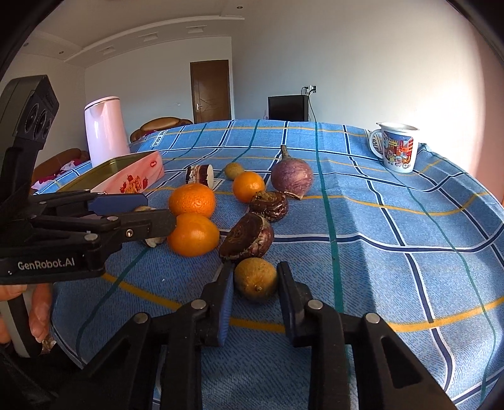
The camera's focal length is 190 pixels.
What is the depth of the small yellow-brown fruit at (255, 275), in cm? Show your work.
Real size ≈ 2.6 cm
Edge pixels: (255, 257), (255, 302)
Apparent size = 302 − 257 = 45 px
Distance = focal length × real size / apparent size = 190 × 2.6 / 45 = 11.0 cm
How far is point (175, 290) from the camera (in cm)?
11.7
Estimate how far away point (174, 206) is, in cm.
16.8
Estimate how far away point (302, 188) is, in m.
0.206
